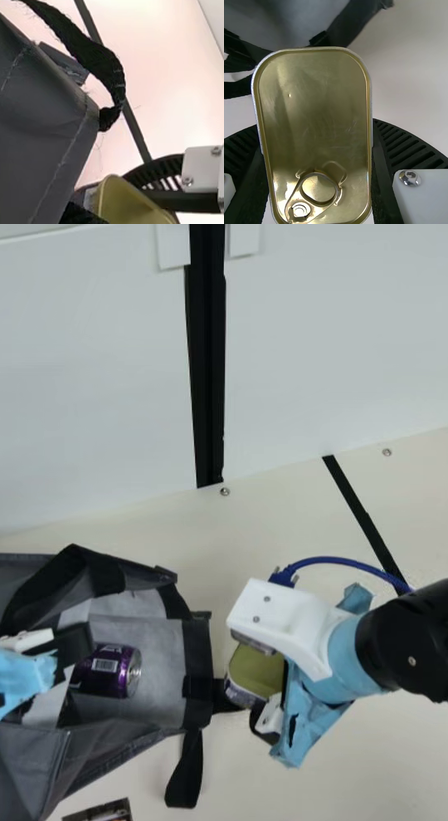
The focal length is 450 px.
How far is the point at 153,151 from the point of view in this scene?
572mm

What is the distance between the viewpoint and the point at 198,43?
2.457 feet

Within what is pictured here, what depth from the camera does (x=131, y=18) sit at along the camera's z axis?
0.638 m

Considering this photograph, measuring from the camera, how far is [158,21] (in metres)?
0.686

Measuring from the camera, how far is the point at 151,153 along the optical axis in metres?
0.569

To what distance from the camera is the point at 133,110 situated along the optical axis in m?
0.572

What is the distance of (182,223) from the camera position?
1.852 feet

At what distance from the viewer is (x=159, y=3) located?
70.5cm

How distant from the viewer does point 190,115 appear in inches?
25.98
